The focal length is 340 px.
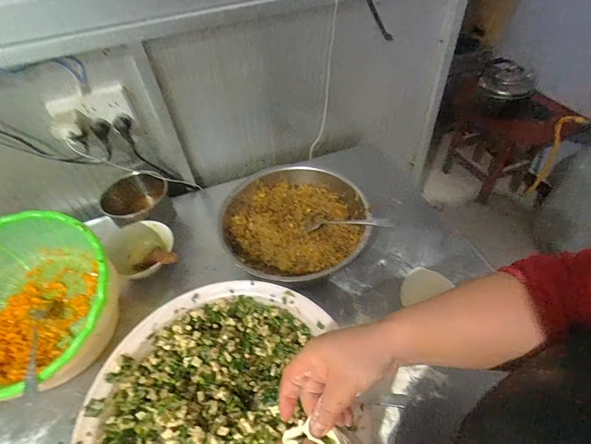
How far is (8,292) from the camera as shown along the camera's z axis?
2.102 feet

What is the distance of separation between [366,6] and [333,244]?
515 mm

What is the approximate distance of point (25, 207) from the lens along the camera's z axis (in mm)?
823

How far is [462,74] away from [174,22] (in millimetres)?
1645

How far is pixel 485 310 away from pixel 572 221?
1709 mm

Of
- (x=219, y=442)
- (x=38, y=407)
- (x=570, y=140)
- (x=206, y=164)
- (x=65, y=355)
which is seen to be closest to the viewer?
(x=219, y=442)

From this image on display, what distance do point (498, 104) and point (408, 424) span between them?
1756 mm

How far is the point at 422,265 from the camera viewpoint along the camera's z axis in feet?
2.31

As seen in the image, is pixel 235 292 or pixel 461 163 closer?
pixel 235 292

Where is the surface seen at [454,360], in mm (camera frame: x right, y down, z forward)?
(149, 131, 317)

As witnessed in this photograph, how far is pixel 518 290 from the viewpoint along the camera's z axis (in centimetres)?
31.3

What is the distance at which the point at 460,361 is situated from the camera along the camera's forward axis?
31.7cm

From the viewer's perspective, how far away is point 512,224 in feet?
6.32

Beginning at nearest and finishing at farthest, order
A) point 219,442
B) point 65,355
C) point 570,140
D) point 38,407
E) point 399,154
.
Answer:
point 219,442, point 65,355, point 38,407, point 399,154, point 570,140

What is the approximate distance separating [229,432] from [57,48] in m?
0.69

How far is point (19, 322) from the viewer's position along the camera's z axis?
608mm

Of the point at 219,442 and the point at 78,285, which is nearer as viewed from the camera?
the point at 219,442

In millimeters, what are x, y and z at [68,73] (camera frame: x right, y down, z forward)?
(-435, -284, 645)

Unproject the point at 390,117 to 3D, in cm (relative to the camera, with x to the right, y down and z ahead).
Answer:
(33.7, -36.9, 119.1)

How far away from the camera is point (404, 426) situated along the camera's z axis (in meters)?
0.52

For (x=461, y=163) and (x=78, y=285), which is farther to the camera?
(x=461, y=163)

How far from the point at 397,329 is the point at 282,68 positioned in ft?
2.26

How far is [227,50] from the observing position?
2.361 ft
